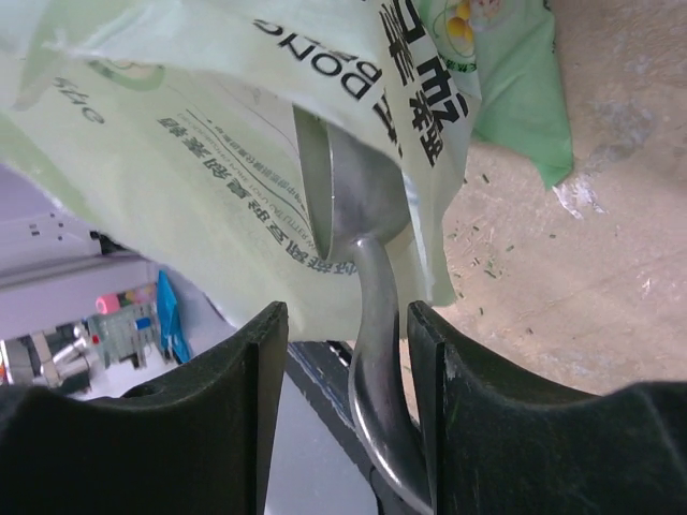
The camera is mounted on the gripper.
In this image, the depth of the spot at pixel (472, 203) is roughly 272 mm.
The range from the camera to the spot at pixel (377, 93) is 126 mm.
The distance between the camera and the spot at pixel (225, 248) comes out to 173 mm.
